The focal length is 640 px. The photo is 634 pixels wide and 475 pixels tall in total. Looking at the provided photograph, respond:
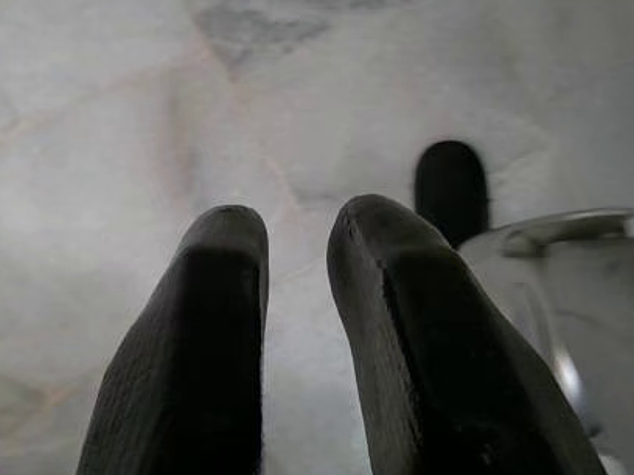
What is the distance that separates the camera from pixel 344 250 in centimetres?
9.5

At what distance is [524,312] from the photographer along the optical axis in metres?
0.300

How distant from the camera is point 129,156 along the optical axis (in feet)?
2.241

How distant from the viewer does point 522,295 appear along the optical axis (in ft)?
1.008

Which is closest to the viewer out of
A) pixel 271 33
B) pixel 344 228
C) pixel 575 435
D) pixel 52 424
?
pixel 575 435

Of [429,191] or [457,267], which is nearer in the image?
[457,267]

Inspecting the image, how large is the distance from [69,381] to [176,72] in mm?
378

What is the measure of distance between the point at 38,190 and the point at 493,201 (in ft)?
1.647

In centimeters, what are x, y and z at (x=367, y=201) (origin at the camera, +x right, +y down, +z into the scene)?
(0.7, -0.6, 9.8)

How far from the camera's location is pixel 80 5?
0.662 m

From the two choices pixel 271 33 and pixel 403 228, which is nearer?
pixel 403 228

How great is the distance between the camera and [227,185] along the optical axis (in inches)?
26.78

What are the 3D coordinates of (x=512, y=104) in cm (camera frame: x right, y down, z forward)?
(19.6, -13.5, 65.0)

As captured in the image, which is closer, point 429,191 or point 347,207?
point 347,207

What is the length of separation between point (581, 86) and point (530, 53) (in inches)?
2.35

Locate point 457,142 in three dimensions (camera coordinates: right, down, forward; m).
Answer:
(0.143, -0.099, 0.659)

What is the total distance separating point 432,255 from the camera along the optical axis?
0.253 ft

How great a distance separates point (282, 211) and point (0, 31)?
385mm

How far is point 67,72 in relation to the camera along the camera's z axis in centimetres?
67.4

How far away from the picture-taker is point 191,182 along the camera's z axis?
2.238ft

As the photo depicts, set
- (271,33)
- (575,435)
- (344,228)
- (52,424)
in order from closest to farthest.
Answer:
(575,435) → (344,228) → (271,33) → (52,424)

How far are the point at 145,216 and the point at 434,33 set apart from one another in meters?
0.366
